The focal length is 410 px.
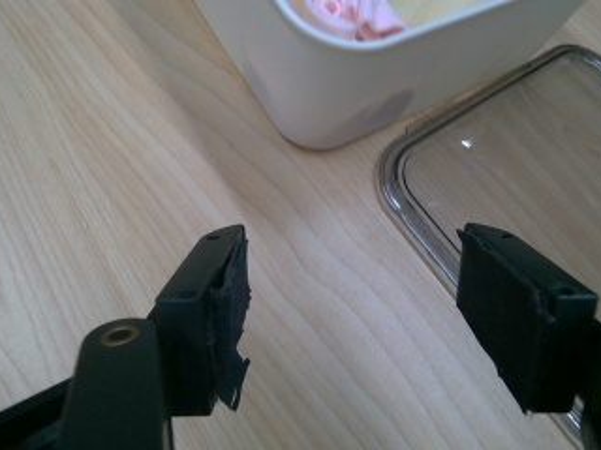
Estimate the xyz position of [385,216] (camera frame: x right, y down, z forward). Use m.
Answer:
(0.042, -0.004, 0.200)

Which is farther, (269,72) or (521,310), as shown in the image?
(269,72)

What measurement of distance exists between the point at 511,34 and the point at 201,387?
20.6cm

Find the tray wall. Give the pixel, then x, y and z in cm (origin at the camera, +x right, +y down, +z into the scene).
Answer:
(372, 85), at (2.9, -5.6, 16.2)

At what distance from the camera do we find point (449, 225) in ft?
0.662

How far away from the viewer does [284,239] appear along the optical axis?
0.188 m

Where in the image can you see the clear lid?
(524, 158)

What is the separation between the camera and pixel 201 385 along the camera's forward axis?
2.83 inches

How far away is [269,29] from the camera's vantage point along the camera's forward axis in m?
0.156

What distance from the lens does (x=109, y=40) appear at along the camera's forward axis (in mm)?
216

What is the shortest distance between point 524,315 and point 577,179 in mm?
199

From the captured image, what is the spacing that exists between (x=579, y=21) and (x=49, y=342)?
0.375 metres

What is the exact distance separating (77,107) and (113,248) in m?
0.075

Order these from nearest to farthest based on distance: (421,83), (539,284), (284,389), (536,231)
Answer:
(539,284) → (284,389) → (421,83) → (536,231)

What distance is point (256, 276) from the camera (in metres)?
0.179

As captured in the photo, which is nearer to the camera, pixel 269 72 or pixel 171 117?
pixel 269 72

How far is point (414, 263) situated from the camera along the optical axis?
0.192 metres

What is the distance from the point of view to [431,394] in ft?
0.559

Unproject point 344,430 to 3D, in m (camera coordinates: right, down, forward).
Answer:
(0.018, 0.081, 0.161)
